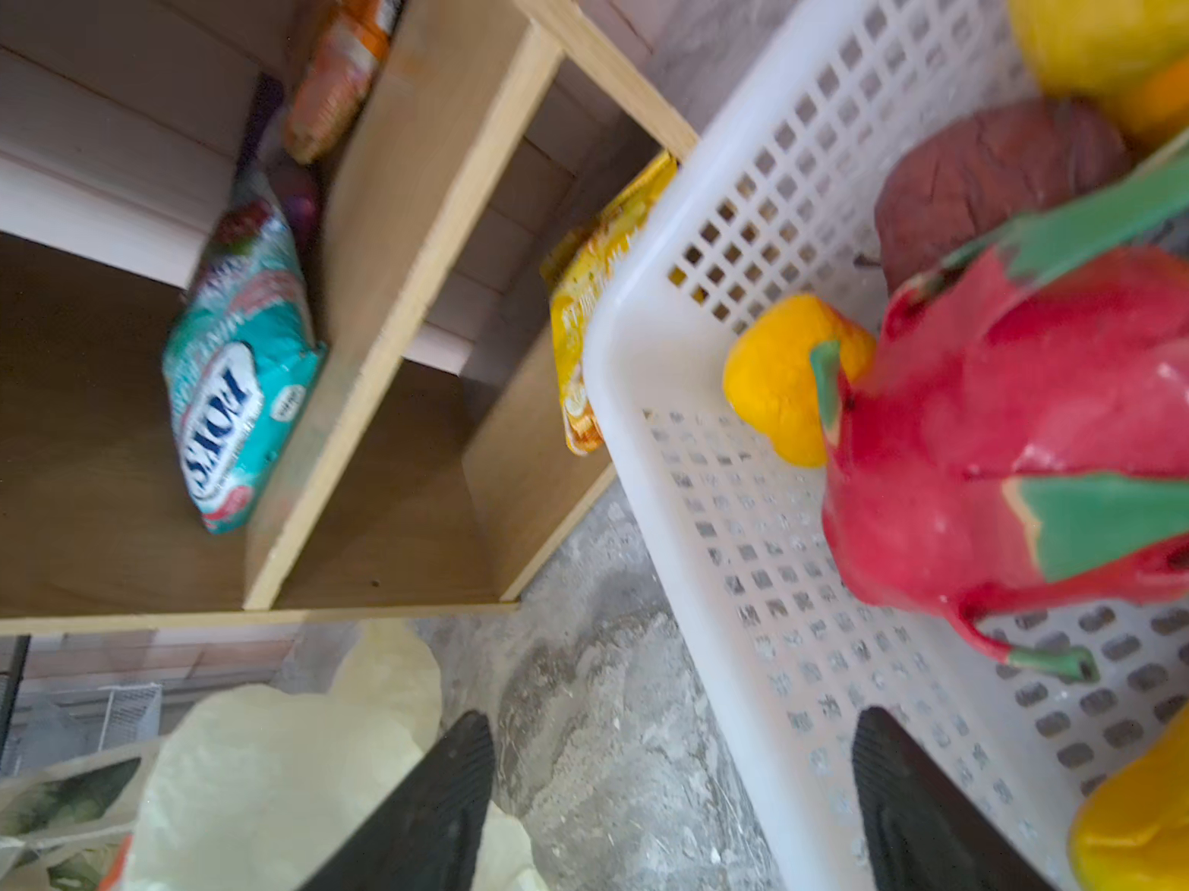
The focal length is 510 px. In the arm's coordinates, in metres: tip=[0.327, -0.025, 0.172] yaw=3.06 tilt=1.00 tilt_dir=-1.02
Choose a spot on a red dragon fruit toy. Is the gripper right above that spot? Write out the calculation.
Red dragon fruit toy: pixel (1042, 426)
Where the gripper would land: (895, 671)
Error right in the picture ~ 0.062 m
Error up in the picture ~ 0.057 m
Picture right, in the arm's axes = (cos(yaw), sin(yaw)) = (cos(3.06), sin(3.06)) = (-0.997, 0.082)
Picture up, in the arm's axes = (-sin(yaw), cos(yaw)) = (-0.082, -0.997)
Move = error right * picture right + error up * picture up = 0.062 * (-0.997, 0.082) + 0.057 * (-0.082, -0.997) = (-0.066, -0.052) m
Target = tip + move = (0.327, -0.025) + (-0.066, -0.052) = (0.261, -0.077) m
Distance to move = sqrt((-0.066)**2 + (-0.052)**2) = 0.084 m
Lined up (within 0.02 m)? 0.084 >= 0.02, so no
